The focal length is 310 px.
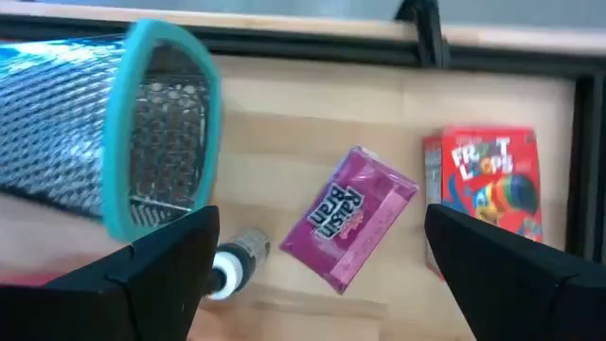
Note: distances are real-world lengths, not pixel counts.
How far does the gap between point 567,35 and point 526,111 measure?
7.3cm

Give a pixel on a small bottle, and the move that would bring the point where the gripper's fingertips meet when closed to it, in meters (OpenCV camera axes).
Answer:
(232,265), offset (-0.054, 0.043, 0.087)

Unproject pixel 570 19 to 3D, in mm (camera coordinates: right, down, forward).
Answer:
(244, -135, 276)

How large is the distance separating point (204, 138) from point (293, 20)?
140 millimetres

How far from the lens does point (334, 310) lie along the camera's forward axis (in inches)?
11.07

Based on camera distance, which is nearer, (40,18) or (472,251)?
(472,251)

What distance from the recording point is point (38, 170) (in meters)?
0.20

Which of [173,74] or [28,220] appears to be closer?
[173,74]

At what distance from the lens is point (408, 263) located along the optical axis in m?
0.28

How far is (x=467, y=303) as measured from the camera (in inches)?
3.41

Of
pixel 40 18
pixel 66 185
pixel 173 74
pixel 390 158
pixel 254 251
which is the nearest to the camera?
pixel 66 185

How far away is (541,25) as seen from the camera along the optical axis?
278mm

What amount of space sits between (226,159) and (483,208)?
0.733ft

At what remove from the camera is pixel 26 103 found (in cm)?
20.2

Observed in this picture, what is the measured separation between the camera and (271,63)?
0.30 meters

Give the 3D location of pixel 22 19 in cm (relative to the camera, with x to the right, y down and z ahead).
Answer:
(-28.2, -15.0, 30.9)

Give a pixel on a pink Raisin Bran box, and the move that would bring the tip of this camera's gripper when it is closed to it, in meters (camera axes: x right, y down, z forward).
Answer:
[350, 220], offset (0.015, 0.008, 0.051)

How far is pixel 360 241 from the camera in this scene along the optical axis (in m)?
0.16

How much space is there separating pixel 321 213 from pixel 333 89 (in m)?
0.16
